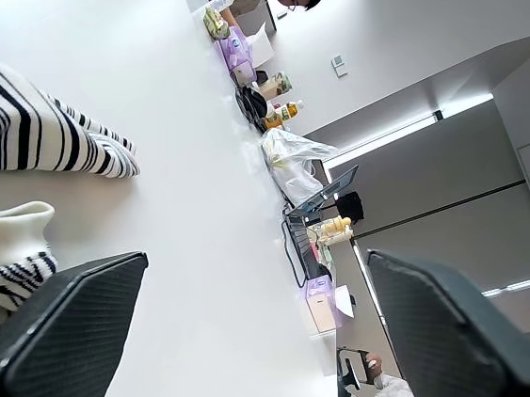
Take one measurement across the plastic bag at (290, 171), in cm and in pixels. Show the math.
Physical size ≈ 17.7 cm
Endpoints: (284, 192), (302, 137)
Size in the image = sqrt((302 - 284)^2 + (192 - 137)^2) = 58 px
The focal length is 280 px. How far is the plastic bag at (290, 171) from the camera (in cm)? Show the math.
Depth = focal length * physical size / size in the image = 280 * 17.7 / 58 = 85.4 cm
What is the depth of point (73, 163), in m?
0.16
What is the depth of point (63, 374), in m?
0.06
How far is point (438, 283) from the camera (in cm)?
6.5
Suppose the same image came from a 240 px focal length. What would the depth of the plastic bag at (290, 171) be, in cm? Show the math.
Depth = focal length * physical size / size in the image = 240 * 17.7 / 58 = 73.2 cm
